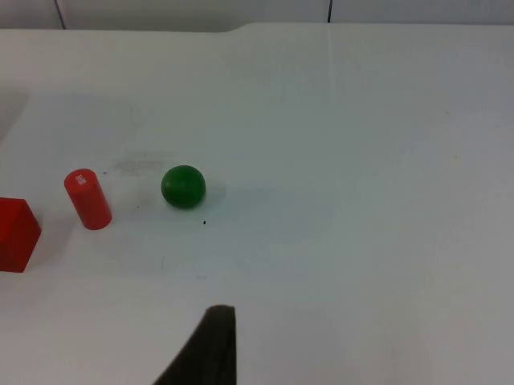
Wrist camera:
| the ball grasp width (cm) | 4.4 |
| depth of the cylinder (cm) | 44.8 |
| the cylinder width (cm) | 2.7 |
